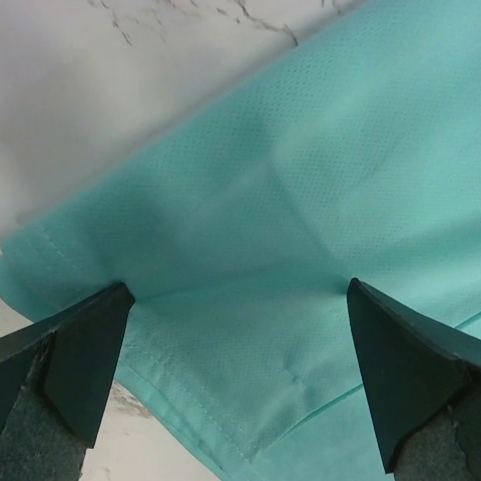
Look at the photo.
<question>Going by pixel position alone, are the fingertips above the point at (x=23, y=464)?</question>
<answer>Yes.</answer>
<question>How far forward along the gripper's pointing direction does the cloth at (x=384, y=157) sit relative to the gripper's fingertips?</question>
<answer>Around 3.5 cm.</answer>
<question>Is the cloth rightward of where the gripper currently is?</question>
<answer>Yes.</answer>
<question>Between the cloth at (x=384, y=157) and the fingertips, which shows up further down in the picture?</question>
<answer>The fingertips.</answer>
